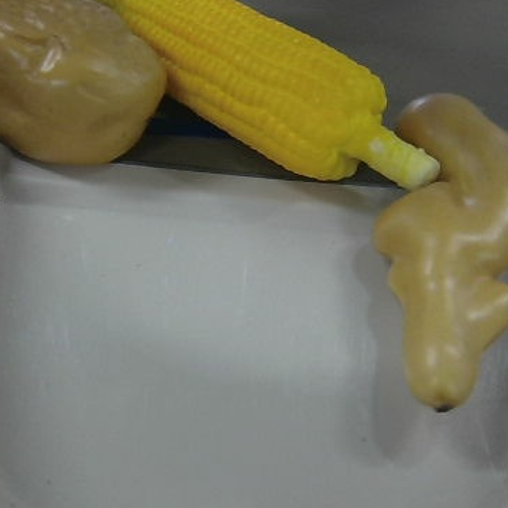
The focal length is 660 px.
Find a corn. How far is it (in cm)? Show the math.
Pixel: (256, 76)
Opposite edges: (220, 126), (280, 23)
Size in the image = sqrt((280 - 220)^2 + (126 - 23)^2) = 119 px
Physical size: about 4.6 cm
Distance from the camera = focal length * physical size / size in the image = 660 * 4.6 / 119 = 25.5 cm
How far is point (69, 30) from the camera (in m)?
0.237
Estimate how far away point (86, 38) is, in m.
0.239
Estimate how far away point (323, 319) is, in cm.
23.2
